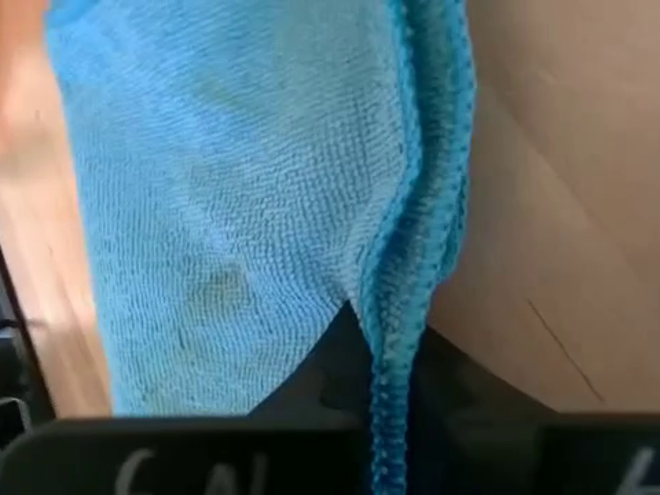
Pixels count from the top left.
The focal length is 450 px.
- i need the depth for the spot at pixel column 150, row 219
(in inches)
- 6.0 in
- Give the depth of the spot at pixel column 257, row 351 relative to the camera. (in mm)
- 127 mm
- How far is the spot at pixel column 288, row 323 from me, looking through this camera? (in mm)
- 120 mm
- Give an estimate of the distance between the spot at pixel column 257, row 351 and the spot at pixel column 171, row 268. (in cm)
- 4.3 cm
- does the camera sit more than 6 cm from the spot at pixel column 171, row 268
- yes
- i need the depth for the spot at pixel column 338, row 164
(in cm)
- 10.7 cm
